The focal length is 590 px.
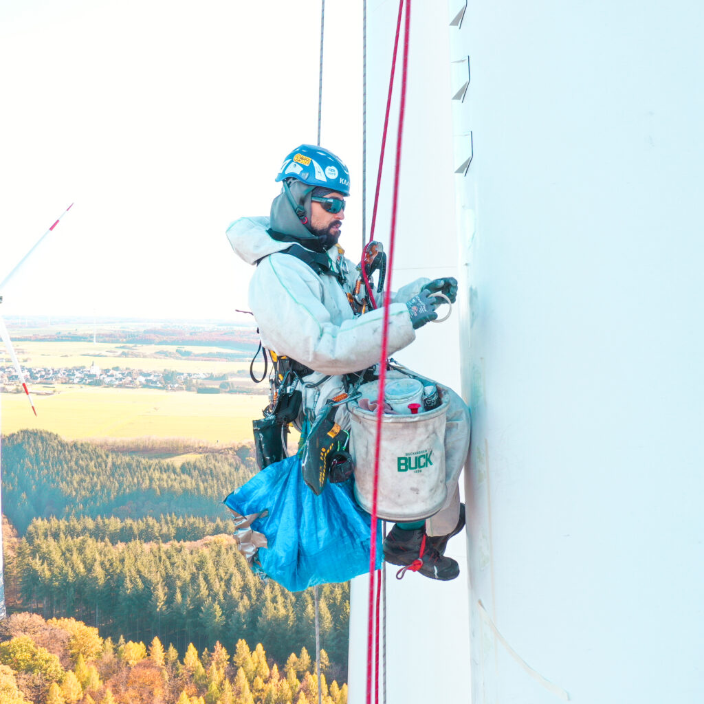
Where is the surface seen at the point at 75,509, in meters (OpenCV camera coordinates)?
(-18.03, 10.31, 38.66)

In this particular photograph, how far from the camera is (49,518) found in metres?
38.4

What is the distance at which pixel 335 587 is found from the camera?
32469 millimetres

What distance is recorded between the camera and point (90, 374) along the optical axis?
42812 mm

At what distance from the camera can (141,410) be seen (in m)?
41.5

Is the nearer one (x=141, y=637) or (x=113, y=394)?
(x=141, y=637)

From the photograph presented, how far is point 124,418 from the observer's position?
4166cm

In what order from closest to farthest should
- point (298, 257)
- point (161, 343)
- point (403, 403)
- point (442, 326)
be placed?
point (403, 403), point (298, 257), point (442, 326), point (161, 343)

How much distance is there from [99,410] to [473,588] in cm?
4505

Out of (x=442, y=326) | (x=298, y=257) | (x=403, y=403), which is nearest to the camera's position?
(x=403, y=403)

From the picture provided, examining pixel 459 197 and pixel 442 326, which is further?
pixel 442 326

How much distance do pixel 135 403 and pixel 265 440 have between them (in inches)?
1662

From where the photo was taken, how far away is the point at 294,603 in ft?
114

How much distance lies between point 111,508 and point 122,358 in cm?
1066

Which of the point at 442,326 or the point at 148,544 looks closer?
the point at 442,326

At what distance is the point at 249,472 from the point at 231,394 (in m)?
5.96

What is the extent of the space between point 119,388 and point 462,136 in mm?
44690

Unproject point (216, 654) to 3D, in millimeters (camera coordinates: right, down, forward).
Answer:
(-7822, 17407, 34094)

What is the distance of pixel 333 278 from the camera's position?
2.19 meters

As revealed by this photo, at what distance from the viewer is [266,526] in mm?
1979

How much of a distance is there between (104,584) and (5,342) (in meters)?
24.4

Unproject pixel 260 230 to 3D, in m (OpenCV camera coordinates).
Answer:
(-0.33, -0.44, 2.15)

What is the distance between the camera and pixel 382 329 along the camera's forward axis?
176cm
